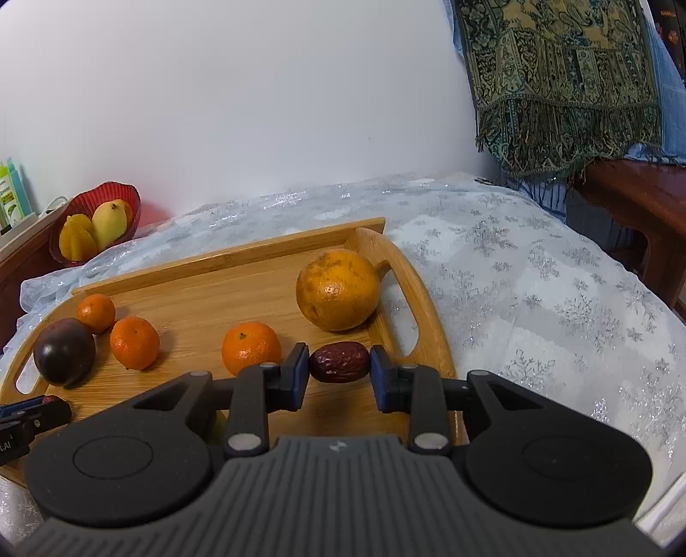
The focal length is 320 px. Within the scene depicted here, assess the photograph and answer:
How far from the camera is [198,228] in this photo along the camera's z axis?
447 millimetres

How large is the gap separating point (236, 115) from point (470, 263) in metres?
0.511

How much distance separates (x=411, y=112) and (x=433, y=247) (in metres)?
0.399

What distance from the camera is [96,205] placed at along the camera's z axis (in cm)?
51.9

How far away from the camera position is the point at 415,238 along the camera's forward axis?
1.012 feet

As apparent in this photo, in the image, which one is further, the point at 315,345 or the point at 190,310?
the point at 190,310

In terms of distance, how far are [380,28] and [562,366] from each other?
0.608m

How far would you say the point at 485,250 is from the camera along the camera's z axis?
0.279 m

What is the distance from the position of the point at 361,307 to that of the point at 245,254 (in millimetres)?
153

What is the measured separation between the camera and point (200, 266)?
0.957 ft

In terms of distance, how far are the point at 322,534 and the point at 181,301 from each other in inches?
10.55

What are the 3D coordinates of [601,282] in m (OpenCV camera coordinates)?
(0.234, 0.007, 0.216)

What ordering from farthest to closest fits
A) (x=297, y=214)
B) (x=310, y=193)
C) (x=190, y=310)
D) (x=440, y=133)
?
1. (x=440, y=133)
2. (x=310, y=193)
3. (x=297, y=214)
4. (x=190, y=310)

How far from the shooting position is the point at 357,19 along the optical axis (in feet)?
1.493

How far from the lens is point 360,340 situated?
0.195 metres

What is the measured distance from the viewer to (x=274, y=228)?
1.290 feet

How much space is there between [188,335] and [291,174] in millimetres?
461

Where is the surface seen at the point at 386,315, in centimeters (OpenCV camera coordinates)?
(3.0, 2.6, 20.1)

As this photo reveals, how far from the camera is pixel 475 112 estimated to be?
1.835 ft

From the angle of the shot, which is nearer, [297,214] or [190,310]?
[190,310]

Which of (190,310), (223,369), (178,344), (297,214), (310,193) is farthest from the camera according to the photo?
(310,193)

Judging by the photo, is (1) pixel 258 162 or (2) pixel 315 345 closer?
(2) pixel 315 345

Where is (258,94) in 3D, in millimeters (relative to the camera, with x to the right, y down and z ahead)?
(-153, -340, 520)
